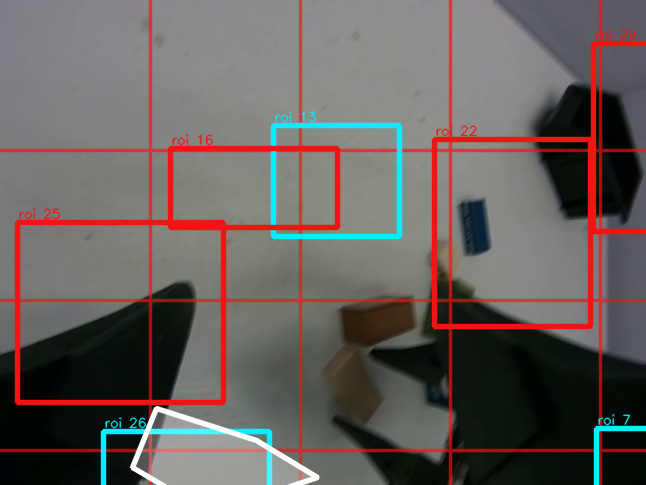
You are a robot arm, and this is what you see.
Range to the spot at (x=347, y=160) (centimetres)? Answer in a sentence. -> The spot at (x=347, y=160) sits about 34.6 cm away.
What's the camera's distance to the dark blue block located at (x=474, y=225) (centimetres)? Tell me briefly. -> Looks like 44.0 cm.
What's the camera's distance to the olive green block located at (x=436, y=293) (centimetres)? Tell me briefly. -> Depth: 13.1 cm.
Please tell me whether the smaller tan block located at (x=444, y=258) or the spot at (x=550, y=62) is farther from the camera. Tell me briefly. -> The spot at (x=550, y=62).
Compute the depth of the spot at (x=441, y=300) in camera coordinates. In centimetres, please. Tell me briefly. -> Looks like 12.4 cm.
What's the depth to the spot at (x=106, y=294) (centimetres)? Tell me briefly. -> 22.5 cm or so.
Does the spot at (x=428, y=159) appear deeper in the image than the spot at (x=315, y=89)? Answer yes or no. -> Yes
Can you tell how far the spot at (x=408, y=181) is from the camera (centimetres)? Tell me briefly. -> Depth: 39.4 cm.
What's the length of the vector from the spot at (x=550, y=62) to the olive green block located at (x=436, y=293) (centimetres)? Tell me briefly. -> Somewhere around 66.1 cm.
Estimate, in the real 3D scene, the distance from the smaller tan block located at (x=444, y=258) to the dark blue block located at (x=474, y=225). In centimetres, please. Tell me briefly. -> Looks like 6.6 cm.
